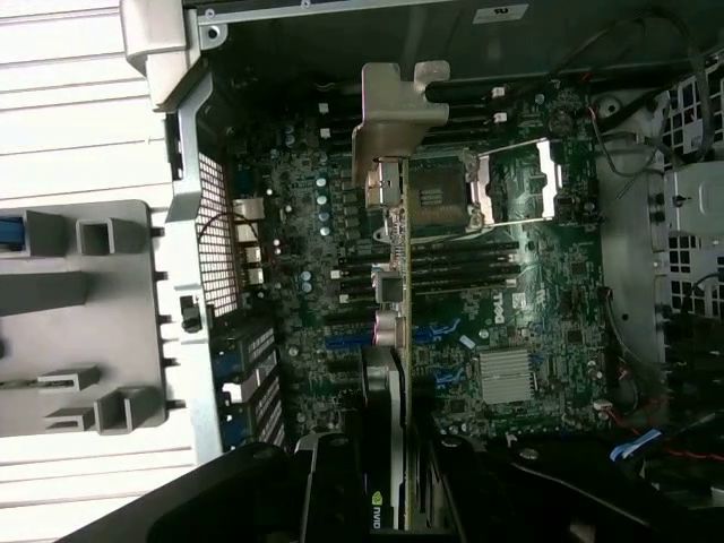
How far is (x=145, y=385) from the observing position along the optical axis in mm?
402

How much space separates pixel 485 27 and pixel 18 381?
0.477 metres

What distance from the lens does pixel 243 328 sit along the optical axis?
12.32 inches

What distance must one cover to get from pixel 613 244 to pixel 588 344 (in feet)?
0.299

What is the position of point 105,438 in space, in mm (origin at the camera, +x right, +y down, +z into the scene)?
(-237, 150, 409)

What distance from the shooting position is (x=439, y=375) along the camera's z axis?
38.0 centimetres

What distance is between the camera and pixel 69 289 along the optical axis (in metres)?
0.378

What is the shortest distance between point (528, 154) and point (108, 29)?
0.385m

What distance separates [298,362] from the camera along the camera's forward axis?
386 millimetres

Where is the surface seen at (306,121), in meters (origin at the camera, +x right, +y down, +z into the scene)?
(-0.046, -0.131, 0.375)

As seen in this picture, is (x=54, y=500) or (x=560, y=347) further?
(x=54, y=500)

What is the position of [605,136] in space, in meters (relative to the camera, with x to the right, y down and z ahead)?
(0.213, -0.123, 0.384)

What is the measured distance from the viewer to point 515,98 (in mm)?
363

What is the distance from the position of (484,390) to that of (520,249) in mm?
125

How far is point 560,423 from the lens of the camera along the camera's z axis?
38.6cm

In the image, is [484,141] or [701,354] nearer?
[701,354]

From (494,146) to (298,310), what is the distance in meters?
0.217

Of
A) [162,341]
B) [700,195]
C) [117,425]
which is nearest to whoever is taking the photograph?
[700,195]

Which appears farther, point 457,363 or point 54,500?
point 54,500

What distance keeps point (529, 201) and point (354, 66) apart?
0.595 ft

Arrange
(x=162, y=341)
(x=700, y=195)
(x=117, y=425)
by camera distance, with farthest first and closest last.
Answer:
1. (x=162, y=341)
2. (x=117, y=425)
3. (x=700, y=195)

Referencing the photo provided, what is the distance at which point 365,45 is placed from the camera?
0.296 metres

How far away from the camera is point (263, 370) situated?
329 mm
